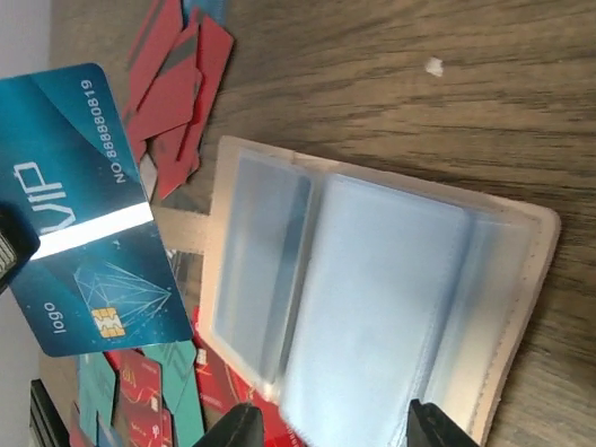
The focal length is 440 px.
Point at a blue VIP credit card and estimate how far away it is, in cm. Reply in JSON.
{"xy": [50, 155], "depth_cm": 12.0}
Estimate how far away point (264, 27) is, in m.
0.198
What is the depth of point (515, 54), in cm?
11.5
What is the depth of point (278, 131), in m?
0.191
